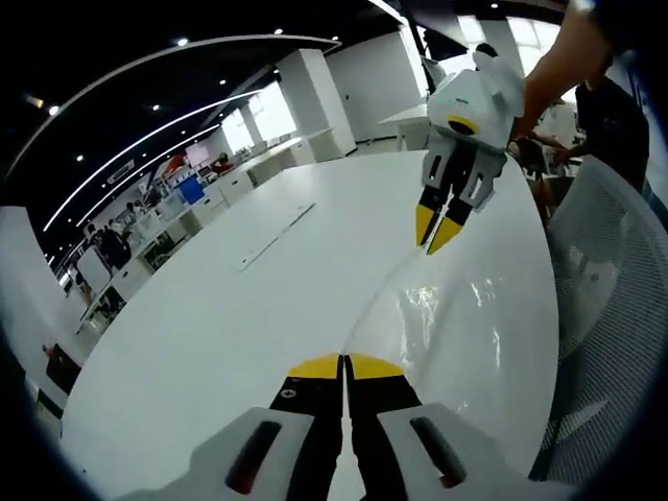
Q: Could you work out the distance between the point at (218,109) and the white desk seen at (209,313) in m?
A: I'd say 6.53 m.
Q: Which object, the point at (408,130) or the white desk seen at (209,313), has more distance to the camera?
A: Probably the point at (408,130).
Q: Camera distance of the point at (192,231) in m?
A: It's roughly 2.29 m from the lens.
Q: Along the viewing direction, how far away is the point at (394,409) in m?
A: About 0.06 m.
Q: Am I right that the point at (218,109) is closer to the camera than the point at (197,351), or not? (yes/no)
A: No.
Q: What distance separates the point at (182,378) from the camera in m?
A: Depth: 0.26 m.
Q: At what distance from the camera does the point at (159,194) appear in m?
A: Approximately 3.51 m.
